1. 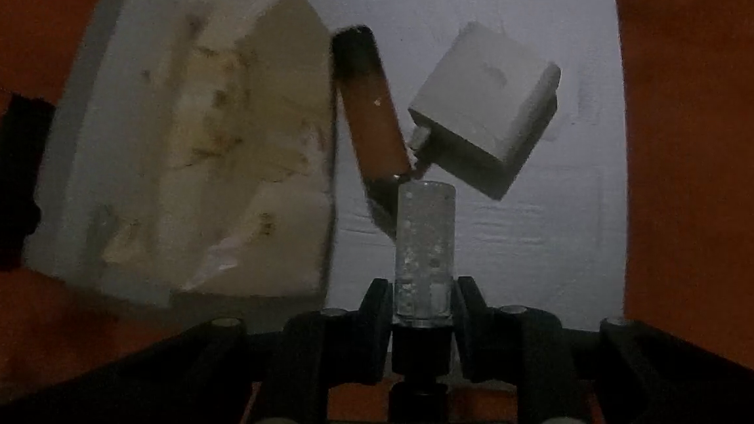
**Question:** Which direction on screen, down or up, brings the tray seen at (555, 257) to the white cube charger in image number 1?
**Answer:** up

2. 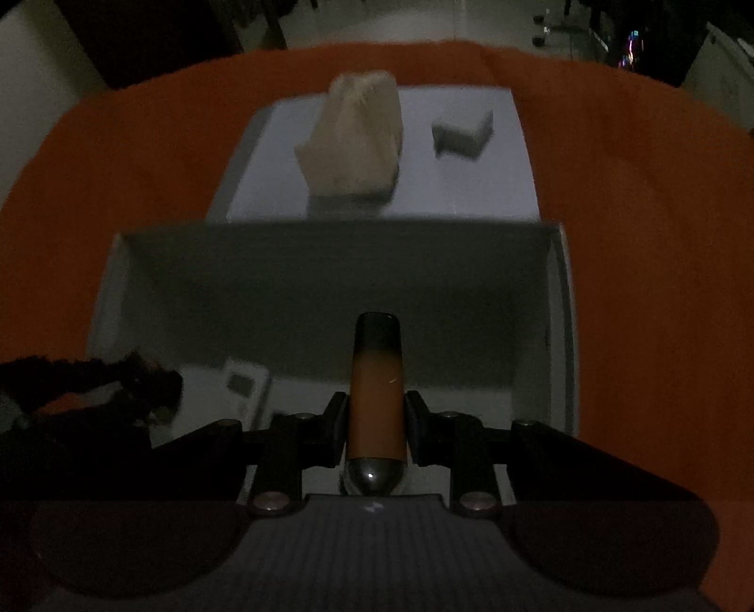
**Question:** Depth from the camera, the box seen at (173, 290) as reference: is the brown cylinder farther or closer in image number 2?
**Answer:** closer

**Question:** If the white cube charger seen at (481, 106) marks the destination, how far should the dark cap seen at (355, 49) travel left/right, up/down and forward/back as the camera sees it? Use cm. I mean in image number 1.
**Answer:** right by 6.7; down by 3.6; back by 2.0

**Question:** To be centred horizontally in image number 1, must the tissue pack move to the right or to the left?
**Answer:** right

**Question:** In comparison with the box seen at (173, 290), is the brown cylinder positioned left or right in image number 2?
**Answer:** right

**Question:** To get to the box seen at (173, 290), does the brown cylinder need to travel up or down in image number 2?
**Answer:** up

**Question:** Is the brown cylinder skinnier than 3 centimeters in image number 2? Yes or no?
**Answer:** Yes

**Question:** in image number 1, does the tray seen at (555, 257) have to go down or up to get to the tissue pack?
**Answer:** up

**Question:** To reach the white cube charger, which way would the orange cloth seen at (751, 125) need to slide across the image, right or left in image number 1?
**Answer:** left

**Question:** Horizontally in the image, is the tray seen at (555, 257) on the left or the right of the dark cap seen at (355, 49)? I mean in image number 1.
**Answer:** right

